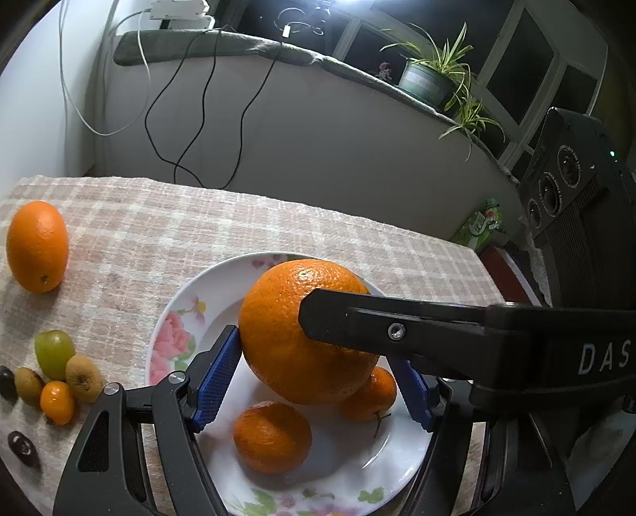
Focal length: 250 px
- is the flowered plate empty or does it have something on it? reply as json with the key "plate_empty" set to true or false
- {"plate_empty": false}
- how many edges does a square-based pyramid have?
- eight edges
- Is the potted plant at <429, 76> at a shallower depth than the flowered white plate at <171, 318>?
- No.
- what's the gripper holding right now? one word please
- orange
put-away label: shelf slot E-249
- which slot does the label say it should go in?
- it should go in slot E-249.
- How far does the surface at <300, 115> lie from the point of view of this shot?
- 17.2 inches.
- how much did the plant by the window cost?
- can't tell from the photo
